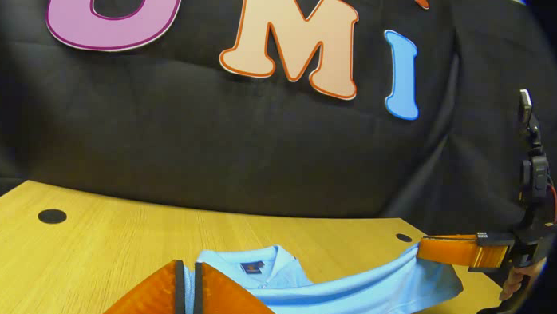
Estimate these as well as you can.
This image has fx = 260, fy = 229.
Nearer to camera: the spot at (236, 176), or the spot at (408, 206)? Closer: the spot at (236, 176)
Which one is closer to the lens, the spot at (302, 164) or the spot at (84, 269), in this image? The spot at (84, 269) is nearer the lens.
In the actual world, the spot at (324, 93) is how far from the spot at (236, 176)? Around 27.2 centimeters.
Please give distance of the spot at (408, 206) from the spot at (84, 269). Close to 85.4 centimeters.
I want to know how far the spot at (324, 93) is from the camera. The depth is 53.1 centimeters.
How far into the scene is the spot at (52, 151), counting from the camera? Close to 33.7 centimeters.
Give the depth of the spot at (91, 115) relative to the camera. Its depth is about 35.6 centimeters.
